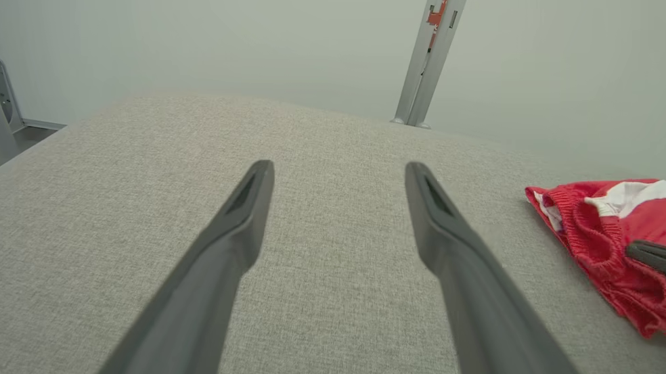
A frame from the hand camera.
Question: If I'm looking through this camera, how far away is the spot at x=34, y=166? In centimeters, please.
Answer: About 28.6 centimeters.

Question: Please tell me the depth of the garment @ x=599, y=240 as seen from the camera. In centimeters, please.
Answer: Estimated at 25.9 centimeters.

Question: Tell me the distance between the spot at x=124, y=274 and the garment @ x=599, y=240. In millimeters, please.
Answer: They're about 344 millimeters apart.

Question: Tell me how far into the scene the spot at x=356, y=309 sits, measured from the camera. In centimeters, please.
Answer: Around 21.9 centimeters.

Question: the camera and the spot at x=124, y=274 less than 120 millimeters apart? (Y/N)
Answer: N

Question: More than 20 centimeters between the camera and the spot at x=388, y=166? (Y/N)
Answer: Y

